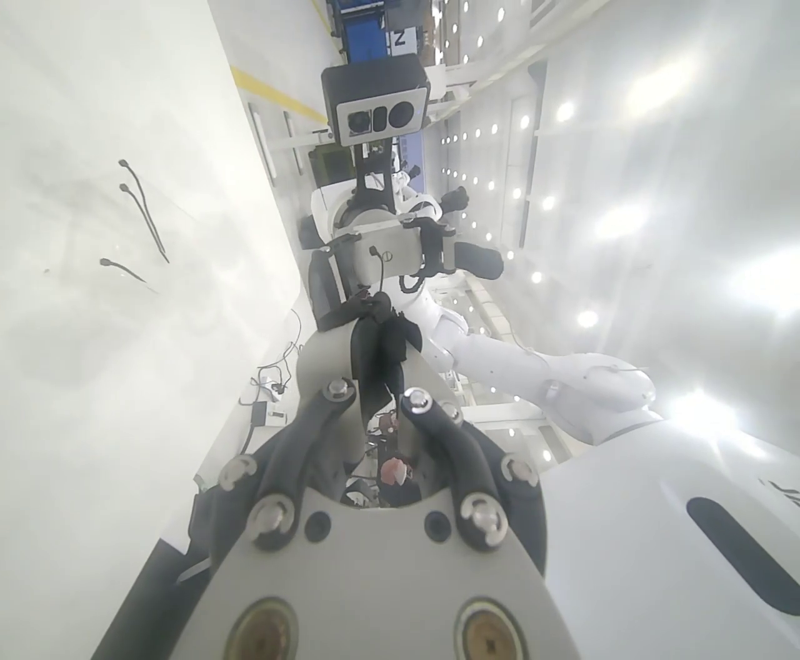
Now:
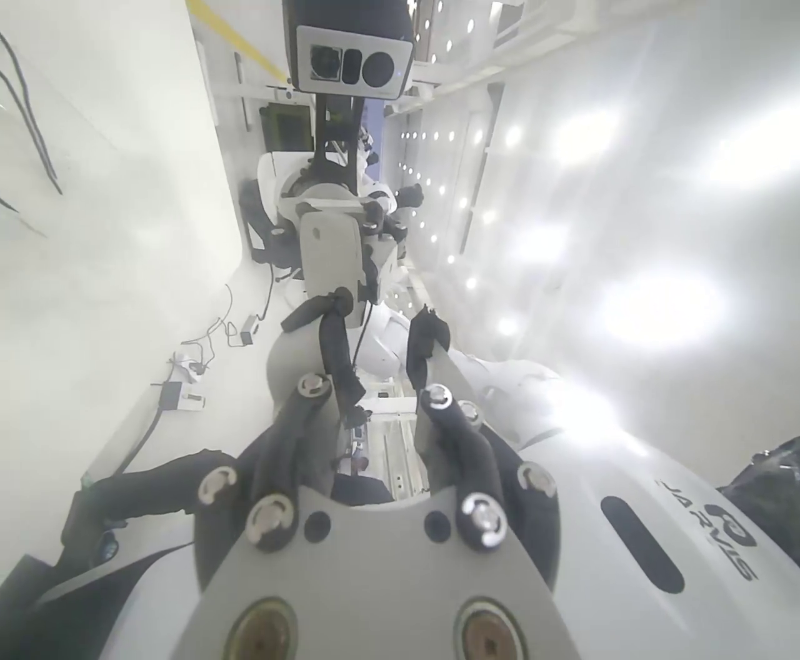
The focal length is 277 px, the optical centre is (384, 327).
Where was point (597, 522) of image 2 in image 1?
[683, 527]
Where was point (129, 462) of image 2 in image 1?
hidden
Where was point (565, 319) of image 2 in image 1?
[662, 302]
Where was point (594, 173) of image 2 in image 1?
[675, 128]
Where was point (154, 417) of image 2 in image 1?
[248, 433]
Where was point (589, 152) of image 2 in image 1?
[665, 105]
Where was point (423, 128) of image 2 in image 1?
[463, 129]
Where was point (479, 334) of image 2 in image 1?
[553, 331]
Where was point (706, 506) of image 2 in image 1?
out of view
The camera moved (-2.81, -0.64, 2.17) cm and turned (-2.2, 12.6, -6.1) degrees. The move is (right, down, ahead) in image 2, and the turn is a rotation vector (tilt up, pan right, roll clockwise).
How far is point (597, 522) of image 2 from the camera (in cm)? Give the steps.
In image 1: (683, 527)
Lens distortion: small
Without the rotation = (683, 527) rotated by (2.2, -12.6, 6.1) degrees = (553, 502)
Shift in x = 553 - 597 = -44 px
Pixels from centre = 553 - 384 = 169 px
Depth = (focal length * move right - pixels from centre * move ahead) / shift = (277 * (-2.81) - 169 * 2.17) / (-44) = (-778.37 - 366.73) / (-44) = -1145.1 / (-44) = 26.0 cm
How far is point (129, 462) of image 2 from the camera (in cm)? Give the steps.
In image 1: hidden, so can't triangulate
Estimated depth ~ 109.1 cm
